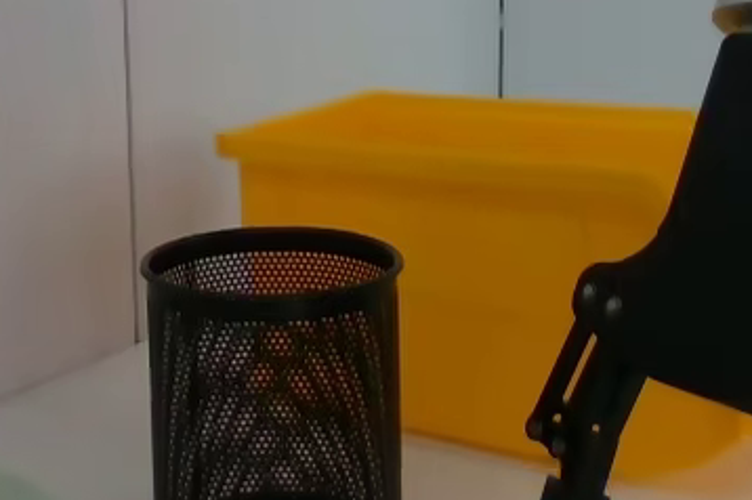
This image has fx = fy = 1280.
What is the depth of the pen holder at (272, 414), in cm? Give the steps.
True span ≈ 7.6 cm
Edges: (152, 414), (400, 414)
Apparent span = 400 − 152 = 248 px
Depth = focal length × true span / apparent span = 1280 × 7.6 / 248 = 39.2 cm
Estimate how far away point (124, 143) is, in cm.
61.9
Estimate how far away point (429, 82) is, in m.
0.86
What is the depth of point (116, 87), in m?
0.61
